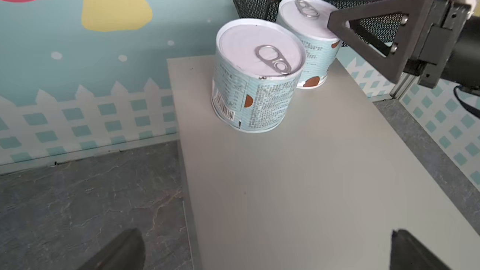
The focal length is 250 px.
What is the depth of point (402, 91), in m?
0.90
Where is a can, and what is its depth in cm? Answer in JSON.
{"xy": [260, 57], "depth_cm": 19.4}
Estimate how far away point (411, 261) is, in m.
0.08
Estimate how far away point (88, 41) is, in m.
0.42
